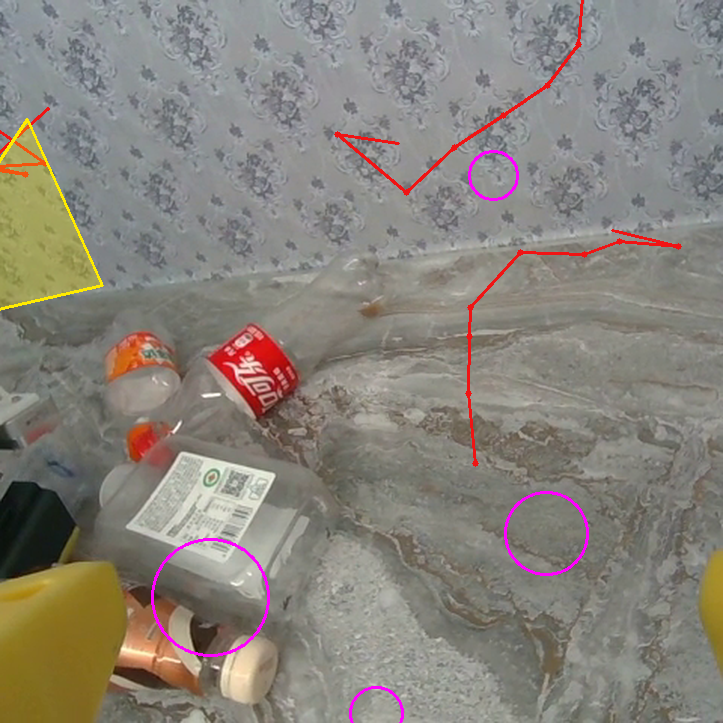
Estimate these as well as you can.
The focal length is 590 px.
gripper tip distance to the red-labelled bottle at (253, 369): 367 millimeters
